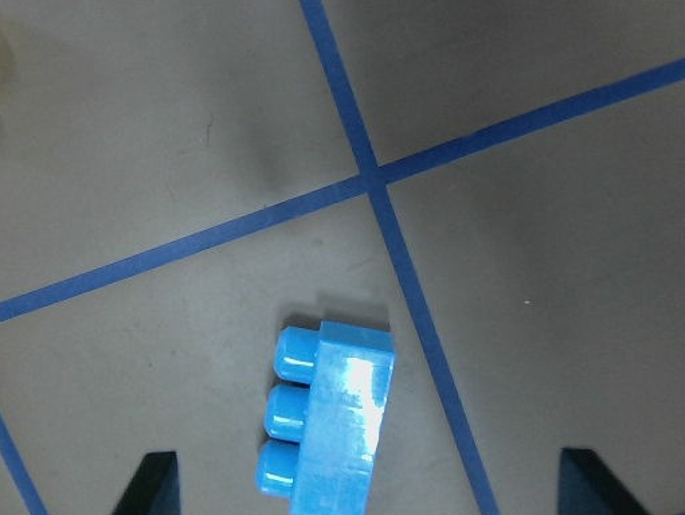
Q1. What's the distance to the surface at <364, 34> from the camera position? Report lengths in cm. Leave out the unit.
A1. 30.0

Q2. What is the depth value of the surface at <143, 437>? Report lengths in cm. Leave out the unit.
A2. 34.6

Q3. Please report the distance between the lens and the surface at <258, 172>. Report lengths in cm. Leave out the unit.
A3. 31.5

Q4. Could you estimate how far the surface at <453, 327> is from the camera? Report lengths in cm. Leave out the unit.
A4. 33.4

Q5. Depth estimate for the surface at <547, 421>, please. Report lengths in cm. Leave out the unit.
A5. 34.6

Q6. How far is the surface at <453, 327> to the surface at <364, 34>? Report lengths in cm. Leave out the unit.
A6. 15.7

